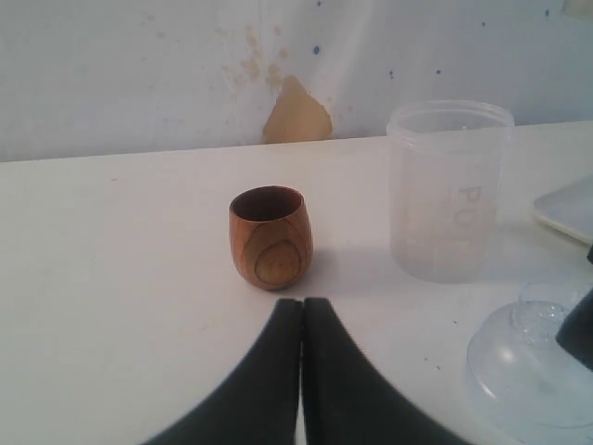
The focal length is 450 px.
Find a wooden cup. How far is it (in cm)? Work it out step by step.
Location: (270, 236)
Edges: (264, 186), (277, 290)
Apparent size = √((277 − 264)² + (290 − 186)²) = 105 px
Physical size ≈ 9.4 cm
Depth = focal length × physical size / apparent size = 450 × 9.4 / 105 = 40.3 cm
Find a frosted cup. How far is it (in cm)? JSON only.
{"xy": [447, 190], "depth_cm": 36.0}
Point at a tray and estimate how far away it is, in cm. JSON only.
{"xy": [566, 206], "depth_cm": 48.4}
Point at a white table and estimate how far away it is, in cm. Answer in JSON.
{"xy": [112, 278], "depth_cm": 44.0}
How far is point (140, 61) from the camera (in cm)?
67.3
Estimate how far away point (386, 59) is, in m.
0.681
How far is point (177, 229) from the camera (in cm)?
51.2
